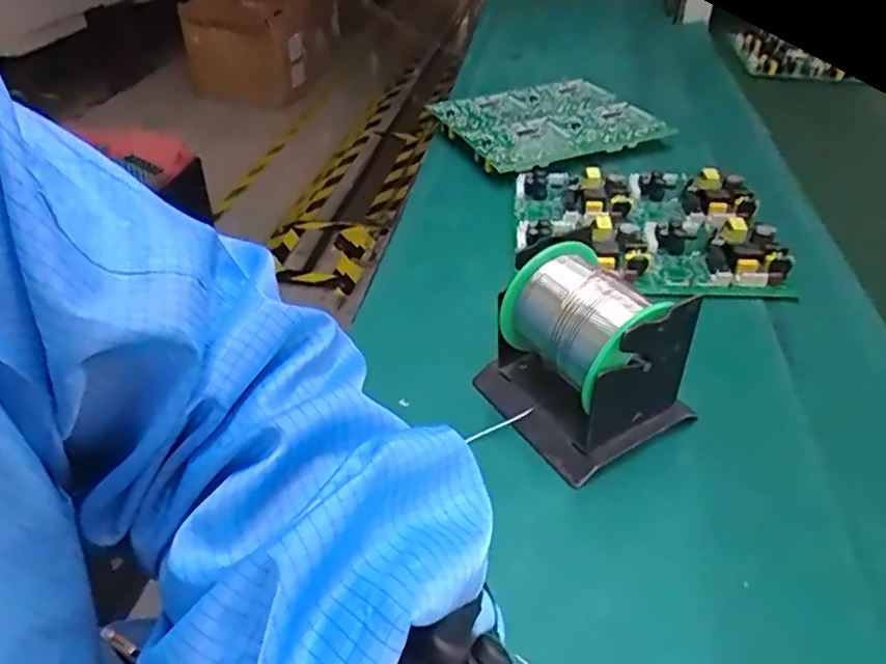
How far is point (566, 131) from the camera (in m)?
0.613
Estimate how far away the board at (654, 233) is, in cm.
49.2
